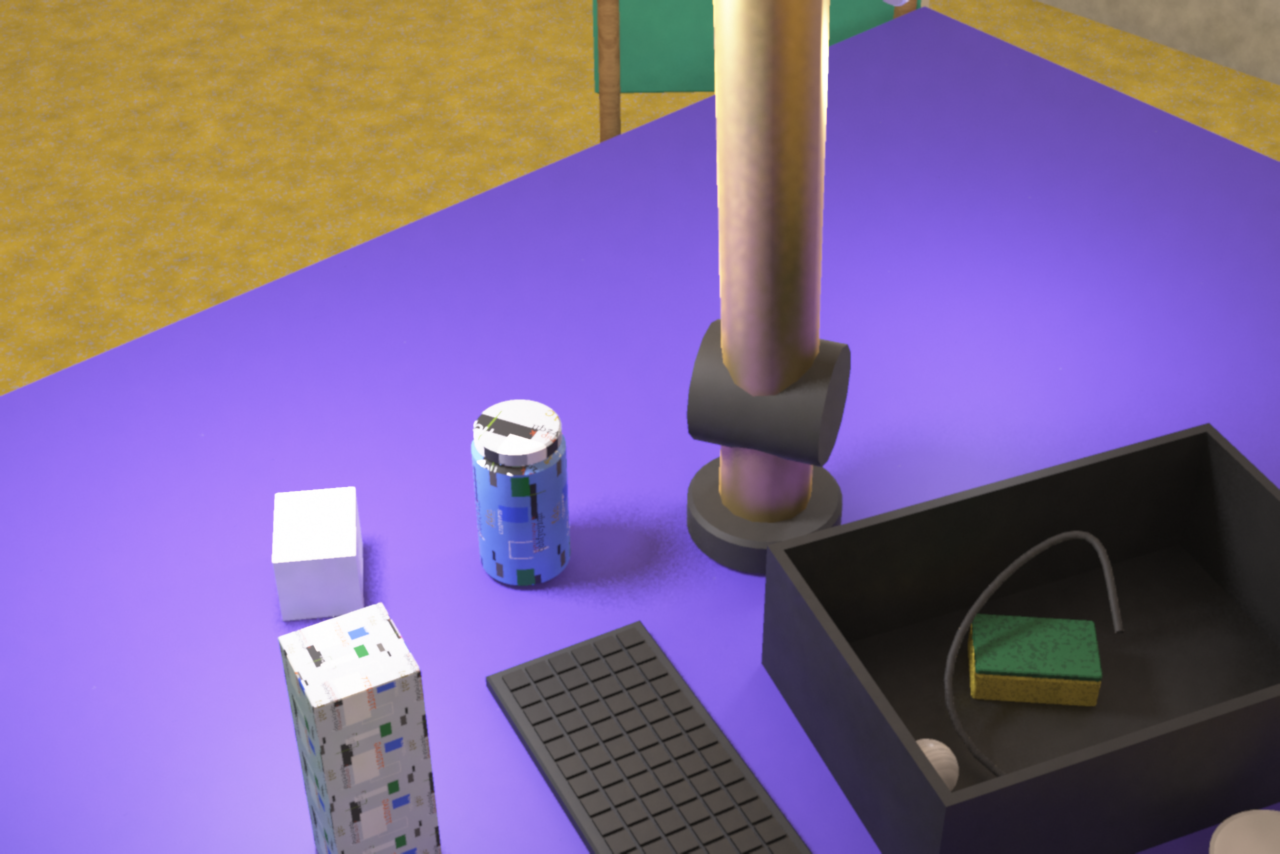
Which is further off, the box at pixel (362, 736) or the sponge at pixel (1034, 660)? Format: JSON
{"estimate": "sponge"}

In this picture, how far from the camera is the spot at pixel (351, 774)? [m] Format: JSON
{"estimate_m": 1.12}

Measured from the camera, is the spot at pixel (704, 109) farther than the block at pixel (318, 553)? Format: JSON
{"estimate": true}

